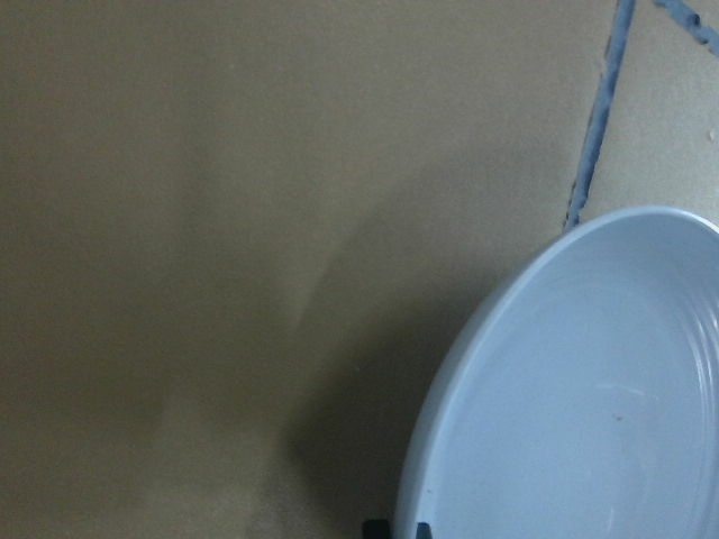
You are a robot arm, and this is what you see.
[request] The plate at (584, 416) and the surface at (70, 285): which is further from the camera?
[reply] plate at (584, 416)
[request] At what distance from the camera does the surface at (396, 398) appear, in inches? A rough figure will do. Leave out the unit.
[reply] 7
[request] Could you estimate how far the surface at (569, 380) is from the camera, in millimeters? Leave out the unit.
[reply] 203
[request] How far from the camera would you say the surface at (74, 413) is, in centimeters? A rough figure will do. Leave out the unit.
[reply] 13
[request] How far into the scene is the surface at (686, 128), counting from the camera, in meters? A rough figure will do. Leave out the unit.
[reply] 0.24
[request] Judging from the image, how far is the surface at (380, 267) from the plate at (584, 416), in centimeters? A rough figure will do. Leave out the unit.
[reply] 11
